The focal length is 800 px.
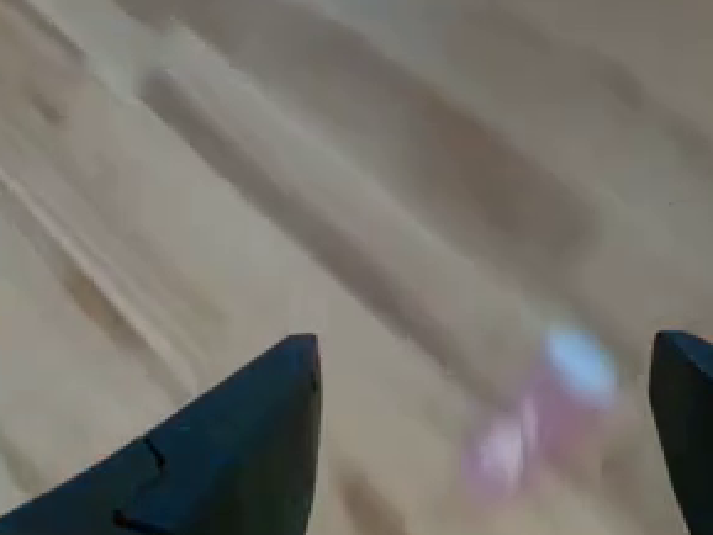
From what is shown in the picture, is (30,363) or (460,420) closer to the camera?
(460,420)

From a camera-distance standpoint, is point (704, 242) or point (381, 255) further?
point (381, 255)

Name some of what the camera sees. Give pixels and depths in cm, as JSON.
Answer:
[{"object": "pink bottle", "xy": [531, 410], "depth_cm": 28.9}]

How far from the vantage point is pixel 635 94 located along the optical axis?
27.4 centimetres

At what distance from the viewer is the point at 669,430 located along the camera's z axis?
97mm

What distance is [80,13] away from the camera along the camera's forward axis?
1.399 ft

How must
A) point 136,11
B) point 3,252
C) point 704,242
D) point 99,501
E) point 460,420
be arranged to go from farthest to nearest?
1. point 3,252
2. point 136,11
3. point 460,420
4. point 704,242
5. point 99,501

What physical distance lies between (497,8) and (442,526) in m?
0.200

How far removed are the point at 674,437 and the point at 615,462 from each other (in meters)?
0.190

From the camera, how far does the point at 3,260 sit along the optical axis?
44.7 centimetres

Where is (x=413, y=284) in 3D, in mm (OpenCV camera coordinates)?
(23, 7, 316)

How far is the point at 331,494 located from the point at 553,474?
0.095 m

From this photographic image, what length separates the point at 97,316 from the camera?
0.408 meters

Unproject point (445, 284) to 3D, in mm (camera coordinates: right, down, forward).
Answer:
(35, 6, 309)

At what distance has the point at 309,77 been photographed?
1.137 feet

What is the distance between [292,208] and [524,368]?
12.3 cm

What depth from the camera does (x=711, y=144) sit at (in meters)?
0.260

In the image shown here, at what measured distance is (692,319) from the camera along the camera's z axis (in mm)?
261
